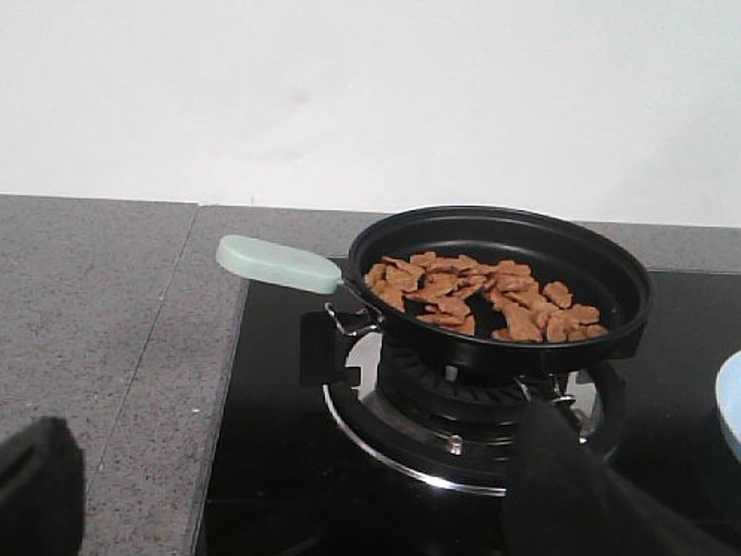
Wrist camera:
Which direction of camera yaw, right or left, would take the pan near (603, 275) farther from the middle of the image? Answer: left
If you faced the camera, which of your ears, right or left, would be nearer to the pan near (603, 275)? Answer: left
